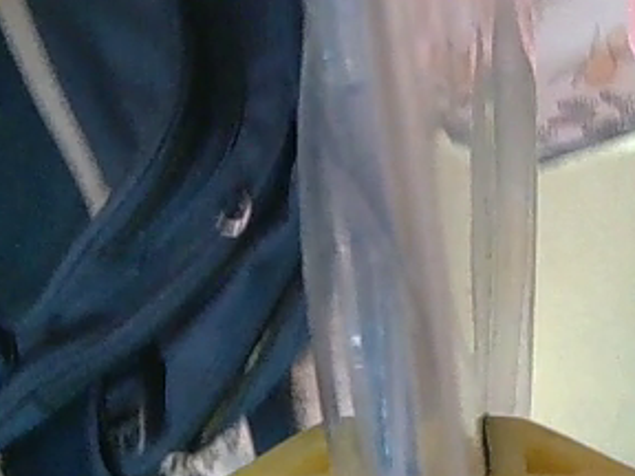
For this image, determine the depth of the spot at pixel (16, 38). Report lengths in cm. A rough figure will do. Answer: approx. 32 centimetres
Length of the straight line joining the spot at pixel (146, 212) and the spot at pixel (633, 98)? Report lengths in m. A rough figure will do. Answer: approx. 0.17 metres
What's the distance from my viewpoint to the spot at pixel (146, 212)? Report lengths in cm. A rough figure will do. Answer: approx. 31 centimetres
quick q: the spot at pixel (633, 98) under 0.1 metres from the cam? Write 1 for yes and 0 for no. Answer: 0
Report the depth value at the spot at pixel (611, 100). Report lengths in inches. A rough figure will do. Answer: approx. 11 inches
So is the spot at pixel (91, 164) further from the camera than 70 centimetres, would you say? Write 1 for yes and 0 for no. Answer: 0
